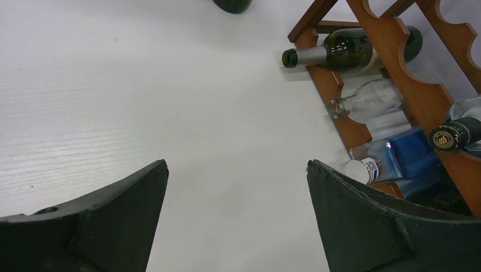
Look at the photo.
<question>To withdraw sideways from the labelled bottle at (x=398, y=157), should the gripper move to the left or to the right?</question>
<answer>left</answer>
<question>Using the labelled bottle as the origin, is the reddish-brown rack at (x=428, y=98) up or down along the image's vertical axis?</question>
<answer>up</answer>
<question>Would the fingertips move past the labelled bottle with the gripper advancing 7in? Yes or no?</question>
<answer>Yes</answer>
<question>Could you check whether the reddish-brown rack at (x=428, y=98) is right or left of the gripper in this image?</question>
<answer>right</answer>
